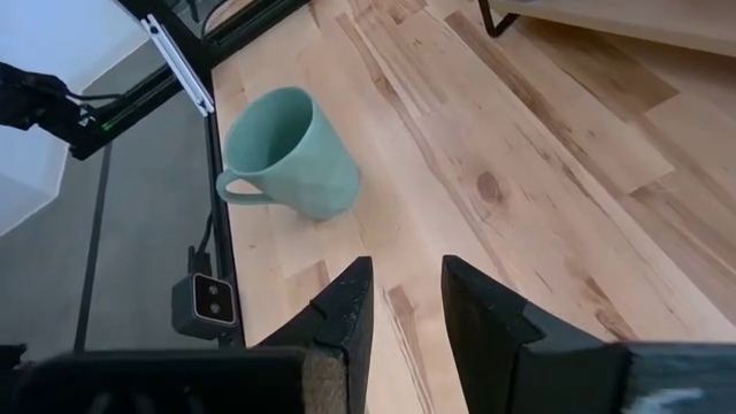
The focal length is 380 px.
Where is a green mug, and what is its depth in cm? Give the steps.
Location: (274, 145)
Edges: (284, 203), (305, 92)
Apparent size = √((305 - 284)² + (203 - 92)²) = 113 px
Actual size ≈ 9.4 cm
Depth = focal length · actual size / apparent size = 380 · 9.4 / 113 = 31.6 cm
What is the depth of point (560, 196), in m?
0.276
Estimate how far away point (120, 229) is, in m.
2.203
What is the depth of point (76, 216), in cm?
252.0
